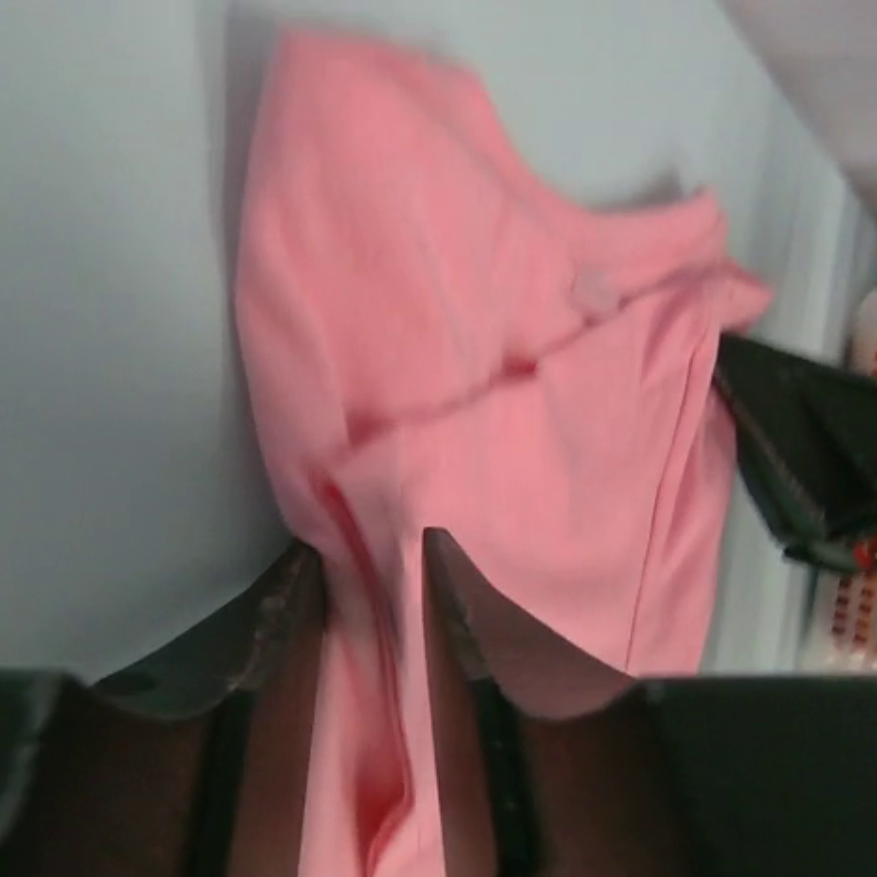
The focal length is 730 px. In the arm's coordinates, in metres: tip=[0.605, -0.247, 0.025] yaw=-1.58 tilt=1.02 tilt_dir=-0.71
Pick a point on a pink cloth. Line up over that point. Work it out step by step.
Pink cloth: at (477, 352)
Spot straight below the gripper: (366, 535)
Error right in the picture ≈ 0.033 m
Error up in the picture ≈ 0.035 m
Picture right, in the arm's axes = (cos(yaw), sin(yaw)) = (cos(-1.58), sin(-1.58)) = (-0.009, -1.000)
Picture up, in the arm's axes = (-sin(yaw), cos(yaw)) = (1.000, -0.009)
Move = error right × picture right + error up × picture up = 0.033 × (-0.009, -1.000) + 0.035 × (1.000, -0.009) = (0.035, -0.033) m
New position = tip + move = (0.605, -0.247) + (0.035, -0.033) = (0.640, -0.280) m
Distance to move = √(0.035² + (-0.033)²) = 0.048 m
Lined up to begin with (within 0.02 m)? 0.048 ≥ 0.02, so no
